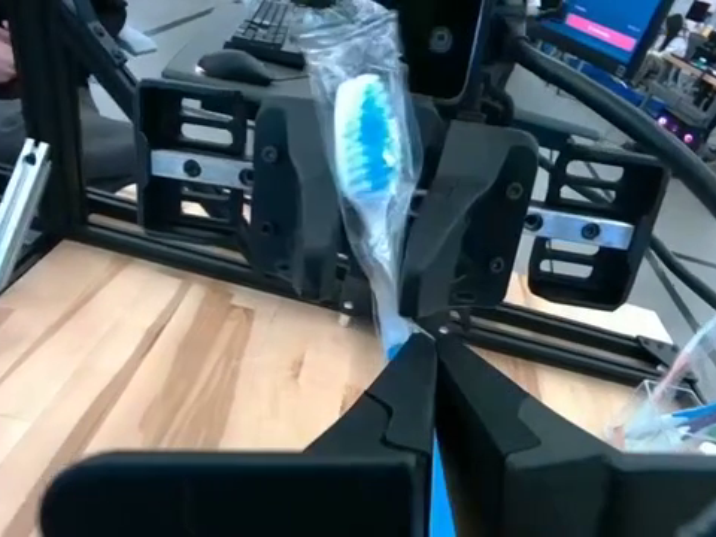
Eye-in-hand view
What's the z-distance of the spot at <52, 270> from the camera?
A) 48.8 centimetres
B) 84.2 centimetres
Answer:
A)
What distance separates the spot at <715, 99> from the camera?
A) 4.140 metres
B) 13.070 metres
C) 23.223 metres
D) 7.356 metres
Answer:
A)
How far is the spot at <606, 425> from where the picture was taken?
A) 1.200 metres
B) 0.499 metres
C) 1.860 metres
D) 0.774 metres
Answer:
B)
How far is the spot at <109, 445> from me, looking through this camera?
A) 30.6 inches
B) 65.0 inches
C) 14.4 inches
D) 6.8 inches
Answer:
C)
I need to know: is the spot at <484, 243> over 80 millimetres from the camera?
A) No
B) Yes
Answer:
B)
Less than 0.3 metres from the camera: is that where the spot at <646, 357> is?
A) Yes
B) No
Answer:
B)
